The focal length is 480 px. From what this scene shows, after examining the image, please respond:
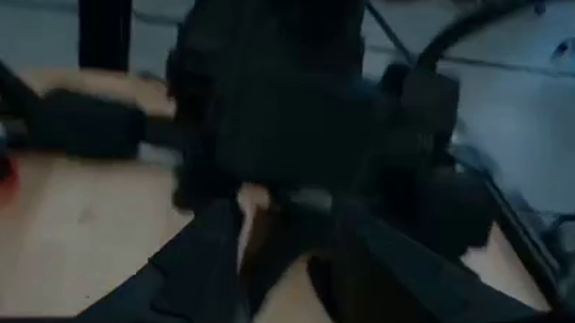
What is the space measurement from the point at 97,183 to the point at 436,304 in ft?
1.57

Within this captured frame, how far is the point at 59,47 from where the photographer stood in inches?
84.48

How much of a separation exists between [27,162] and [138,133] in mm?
364

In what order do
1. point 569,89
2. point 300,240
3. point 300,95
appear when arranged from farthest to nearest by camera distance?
1. point 569,89
2. point 300,240
3. point 300,95

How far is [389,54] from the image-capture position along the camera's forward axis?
2.88 meters

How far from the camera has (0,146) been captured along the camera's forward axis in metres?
0.45

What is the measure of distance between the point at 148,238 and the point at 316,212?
31.8 cm

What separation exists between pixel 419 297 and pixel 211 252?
0.03 meters

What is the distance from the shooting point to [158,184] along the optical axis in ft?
1.66

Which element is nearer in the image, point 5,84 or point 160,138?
point 160,138

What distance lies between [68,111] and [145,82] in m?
0.50

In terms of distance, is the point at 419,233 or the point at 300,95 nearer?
the point at 300,95

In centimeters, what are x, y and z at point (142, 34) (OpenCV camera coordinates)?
(-78.6, -69.0, 246.8)

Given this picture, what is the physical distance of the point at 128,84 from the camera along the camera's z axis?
639mm

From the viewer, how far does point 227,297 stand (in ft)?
0.29

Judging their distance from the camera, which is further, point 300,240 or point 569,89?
point 569,89

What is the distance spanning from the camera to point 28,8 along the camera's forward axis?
93.73 inches

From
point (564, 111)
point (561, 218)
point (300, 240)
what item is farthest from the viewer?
point (564, 111)

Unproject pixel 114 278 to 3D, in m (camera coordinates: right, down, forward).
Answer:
(-0.152, 0.103, 0.406)

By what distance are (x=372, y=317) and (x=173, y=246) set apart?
0.04 m

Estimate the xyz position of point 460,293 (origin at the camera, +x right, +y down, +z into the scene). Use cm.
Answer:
(2.3, 1.7, 6.6)

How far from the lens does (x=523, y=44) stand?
3568 mm

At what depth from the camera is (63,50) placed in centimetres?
213.1
